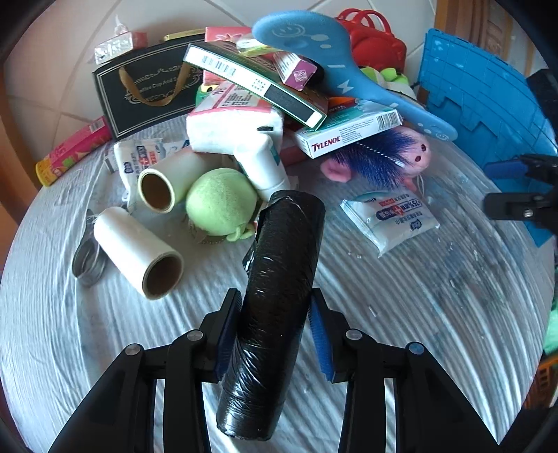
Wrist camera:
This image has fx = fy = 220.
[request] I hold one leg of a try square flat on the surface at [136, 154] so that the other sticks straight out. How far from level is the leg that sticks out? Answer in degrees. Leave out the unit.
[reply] 53
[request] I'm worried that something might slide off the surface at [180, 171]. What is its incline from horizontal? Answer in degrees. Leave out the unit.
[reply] 53
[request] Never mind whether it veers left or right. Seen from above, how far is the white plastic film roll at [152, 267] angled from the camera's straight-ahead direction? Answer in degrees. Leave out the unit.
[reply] 64
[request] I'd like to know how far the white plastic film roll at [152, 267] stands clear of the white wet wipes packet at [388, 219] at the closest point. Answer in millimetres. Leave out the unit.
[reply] 166
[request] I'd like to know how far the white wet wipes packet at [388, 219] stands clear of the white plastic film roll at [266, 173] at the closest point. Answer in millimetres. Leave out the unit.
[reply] 63
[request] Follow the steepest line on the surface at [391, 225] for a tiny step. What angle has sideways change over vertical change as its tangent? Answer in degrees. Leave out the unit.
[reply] 71
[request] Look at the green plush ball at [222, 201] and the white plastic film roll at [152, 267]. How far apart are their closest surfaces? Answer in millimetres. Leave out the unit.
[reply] 31
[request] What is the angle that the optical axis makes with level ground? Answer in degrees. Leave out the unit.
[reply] 52
